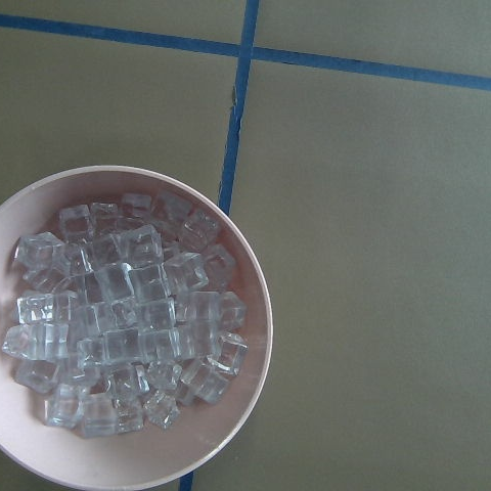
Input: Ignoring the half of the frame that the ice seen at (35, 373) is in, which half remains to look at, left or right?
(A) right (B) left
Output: (A)
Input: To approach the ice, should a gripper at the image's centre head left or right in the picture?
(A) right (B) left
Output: (B)
